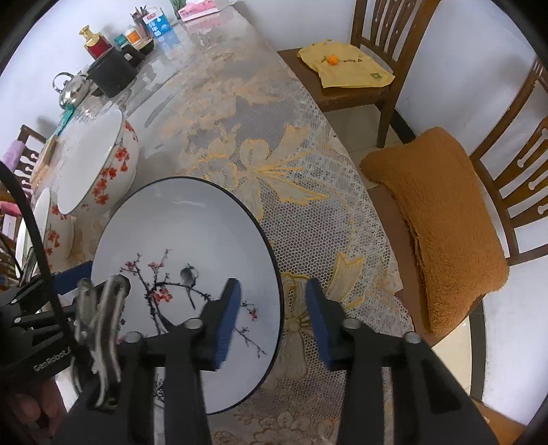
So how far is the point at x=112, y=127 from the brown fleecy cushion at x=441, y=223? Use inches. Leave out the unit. 23.5
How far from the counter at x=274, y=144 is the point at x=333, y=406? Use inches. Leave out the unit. 8.6
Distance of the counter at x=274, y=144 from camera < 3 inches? No
